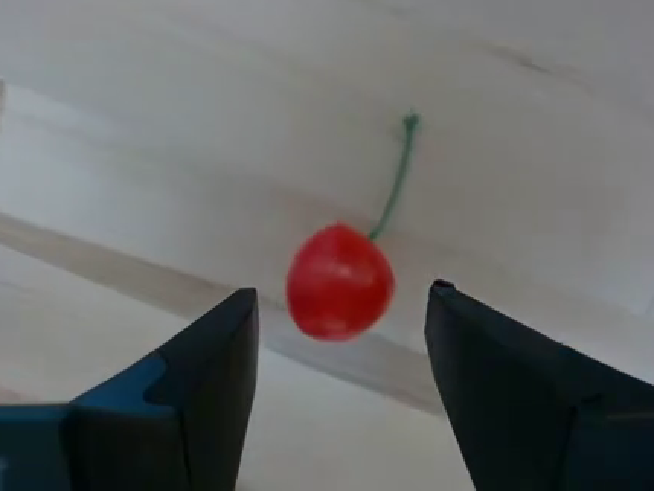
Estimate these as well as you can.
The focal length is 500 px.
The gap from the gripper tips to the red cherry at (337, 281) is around 0.007 metres.
